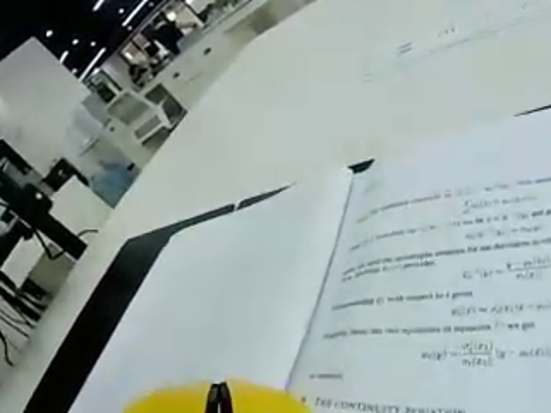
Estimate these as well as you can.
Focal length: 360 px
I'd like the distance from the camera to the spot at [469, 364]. 8.8 cm.
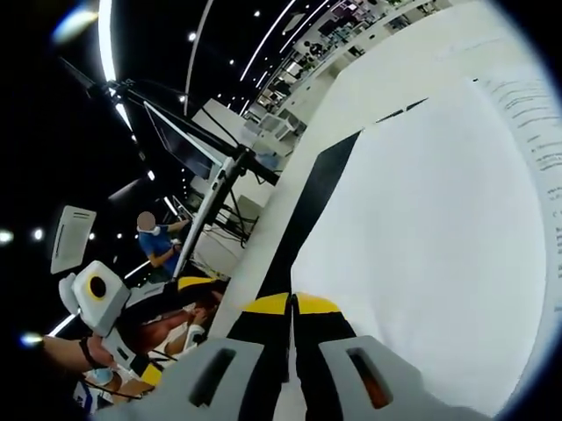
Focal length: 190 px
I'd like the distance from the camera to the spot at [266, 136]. 314.7 cm.
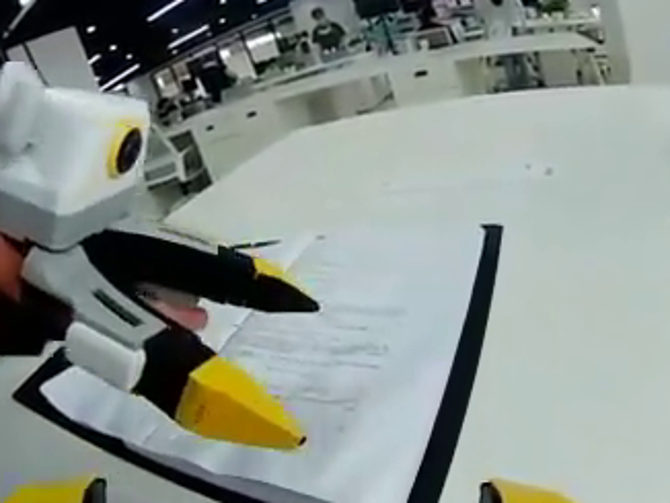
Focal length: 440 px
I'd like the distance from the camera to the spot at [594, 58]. 196.3 cm.
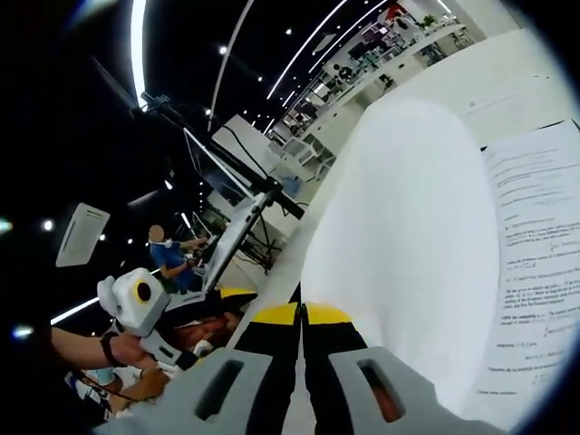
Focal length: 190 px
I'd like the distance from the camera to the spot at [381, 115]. 55.3 cm.
